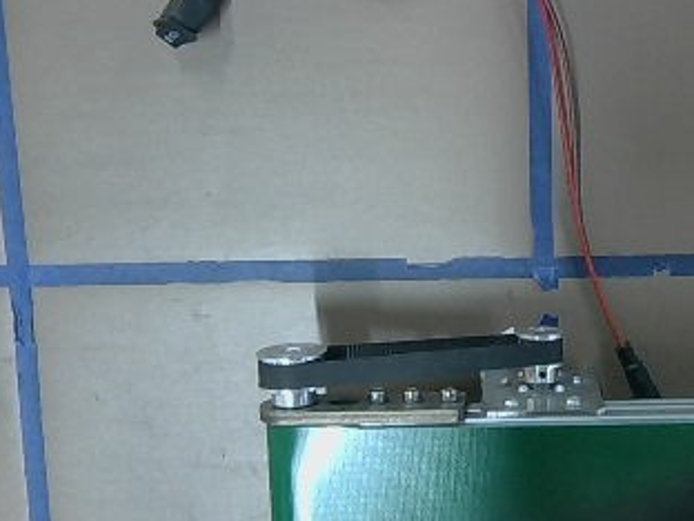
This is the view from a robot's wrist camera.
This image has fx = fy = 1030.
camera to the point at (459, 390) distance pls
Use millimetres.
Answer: 457 mm
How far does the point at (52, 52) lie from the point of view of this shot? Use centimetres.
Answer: 47.9 cm
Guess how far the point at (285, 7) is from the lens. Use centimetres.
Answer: 45.9 cm
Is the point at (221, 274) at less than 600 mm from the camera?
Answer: yes
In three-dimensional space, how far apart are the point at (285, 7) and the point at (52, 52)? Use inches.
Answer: 4.2 in
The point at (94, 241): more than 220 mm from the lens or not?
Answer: yes
